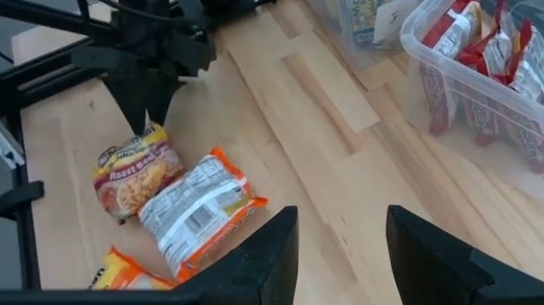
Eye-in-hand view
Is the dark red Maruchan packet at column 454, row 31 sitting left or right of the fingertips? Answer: Looks like right.
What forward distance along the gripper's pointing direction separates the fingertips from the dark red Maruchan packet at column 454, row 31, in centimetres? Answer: That'd be 29.6 cm.
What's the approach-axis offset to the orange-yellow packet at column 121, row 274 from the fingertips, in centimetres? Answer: 19.7 cm from the fingertips.
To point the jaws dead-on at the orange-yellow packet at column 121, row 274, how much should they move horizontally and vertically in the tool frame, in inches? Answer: The gripper should go 8.6 in to the left and 7.2 in down.
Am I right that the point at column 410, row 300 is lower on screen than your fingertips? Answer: Yes.
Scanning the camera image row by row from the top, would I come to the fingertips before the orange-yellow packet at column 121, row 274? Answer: Yes.
